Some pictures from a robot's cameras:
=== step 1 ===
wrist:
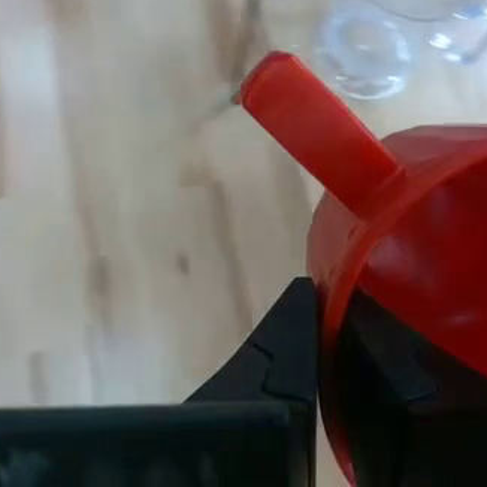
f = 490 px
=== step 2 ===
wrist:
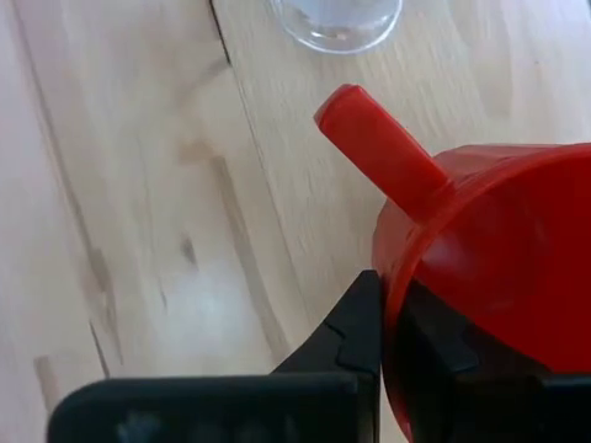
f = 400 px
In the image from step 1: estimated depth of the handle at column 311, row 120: 0.09 meters
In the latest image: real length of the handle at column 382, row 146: 0.03 meters
